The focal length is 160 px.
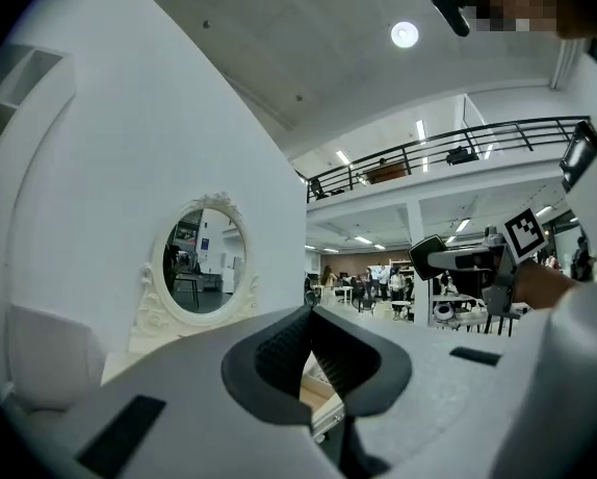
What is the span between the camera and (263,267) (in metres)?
1.036

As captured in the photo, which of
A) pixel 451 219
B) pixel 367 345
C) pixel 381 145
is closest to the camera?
pixel 367 345

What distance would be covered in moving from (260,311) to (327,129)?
487.4 centimetres

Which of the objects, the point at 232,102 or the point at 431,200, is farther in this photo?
the point at 431,200

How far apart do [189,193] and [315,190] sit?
3.700 meters

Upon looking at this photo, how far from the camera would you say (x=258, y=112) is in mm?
4023

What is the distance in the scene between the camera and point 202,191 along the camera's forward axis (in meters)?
0.750

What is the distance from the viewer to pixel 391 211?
2.991 metres

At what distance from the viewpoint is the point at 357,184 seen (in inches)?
133.79

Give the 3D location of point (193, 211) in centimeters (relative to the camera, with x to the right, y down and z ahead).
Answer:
(-54.9, -13.9, 73.8)

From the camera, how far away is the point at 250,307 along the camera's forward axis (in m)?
0.913

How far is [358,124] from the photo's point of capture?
3481 mm

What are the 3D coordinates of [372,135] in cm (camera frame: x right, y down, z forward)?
(231.7, -325.3, 405.2)

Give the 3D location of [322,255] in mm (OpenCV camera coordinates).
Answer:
(995, 665, 6348)

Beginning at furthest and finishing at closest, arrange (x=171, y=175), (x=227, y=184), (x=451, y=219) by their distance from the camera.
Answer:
1. (x=451, y=219)
2. (x=227, y=184)
3. (x=171, y=175)

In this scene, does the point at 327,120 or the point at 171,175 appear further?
the point at 327,120

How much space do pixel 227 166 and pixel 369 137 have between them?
506.7 centimetres

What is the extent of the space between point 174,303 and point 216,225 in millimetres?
463

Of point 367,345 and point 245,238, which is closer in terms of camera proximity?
point 367,345

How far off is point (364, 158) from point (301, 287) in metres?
3.377

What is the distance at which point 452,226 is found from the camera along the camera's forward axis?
3231mm

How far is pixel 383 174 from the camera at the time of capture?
2.905 metres

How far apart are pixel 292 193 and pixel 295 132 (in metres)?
4.395
